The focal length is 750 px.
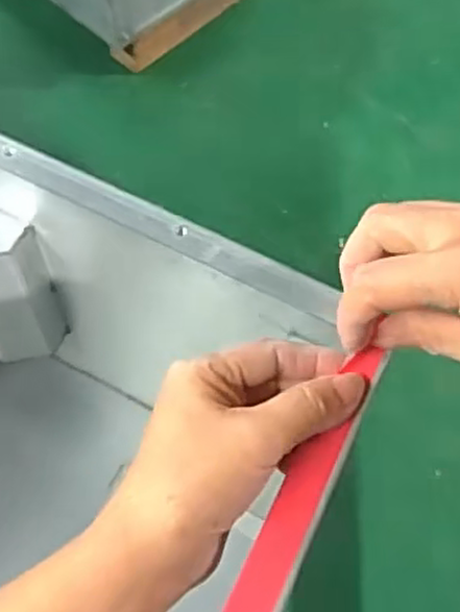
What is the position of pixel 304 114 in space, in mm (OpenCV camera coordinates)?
(170, -444, 1687)

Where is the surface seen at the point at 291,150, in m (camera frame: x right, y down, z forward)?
(0.139, -0.355, 1.669)

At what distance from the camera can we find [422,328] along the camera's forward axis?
29.0 cm

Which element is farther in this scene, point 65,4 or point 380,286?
point 65,4

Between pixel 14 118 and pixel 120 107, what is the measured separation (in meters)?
0.26

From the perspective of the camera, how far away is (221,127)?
166.4 cm

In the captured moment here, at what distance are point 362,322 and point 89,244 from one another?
210 millimetres

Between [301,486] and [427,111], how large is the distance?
154.3 centimetres

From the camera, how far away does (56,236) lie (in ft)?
1.42

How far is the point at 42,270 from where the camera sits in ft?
1.55

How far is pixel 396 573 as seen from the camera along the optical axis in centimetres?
125.1

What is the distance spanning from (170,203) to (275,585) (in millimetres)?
1410

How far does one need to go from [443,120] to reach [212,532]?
1576mm

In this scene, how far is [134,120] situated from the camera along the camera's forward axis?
166.1 cm

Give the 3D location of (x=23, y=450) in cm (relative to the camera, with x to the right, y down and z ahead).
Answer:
(-16.5, 11.4, 60.8)

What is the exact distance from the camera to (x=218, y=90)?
1.70 metres

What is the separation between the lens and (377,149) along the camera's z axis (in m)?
1.68

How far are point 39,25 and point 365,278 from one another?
1.81 m

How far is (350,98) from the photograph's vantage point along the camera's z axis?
170.8 cm
